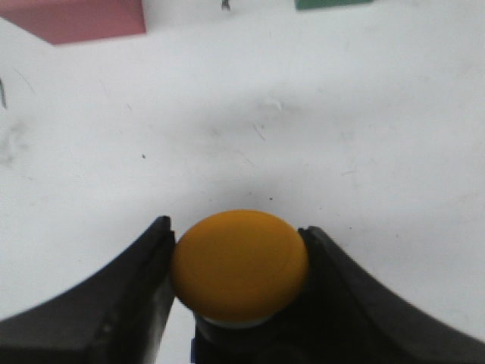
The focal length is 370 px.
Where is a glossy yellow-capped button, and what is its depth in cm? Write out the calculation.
Position in the image: (239, 267)
Endpoints: (171, 266), (308, 266)
Size in pixels = 308 - 171 = 137 px
Physical size ≈ 3.7 cm
Distance = focal length · physical size / size in pixels = 370 · 3.7 / 137 = 10.0 cm
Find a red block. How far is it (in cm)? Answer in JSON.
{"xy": [59, 22], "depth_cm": 20.0}
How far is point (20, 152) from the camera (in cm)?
24.4
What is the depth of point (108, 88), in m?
0.24
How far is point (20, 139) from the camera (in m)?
0.24
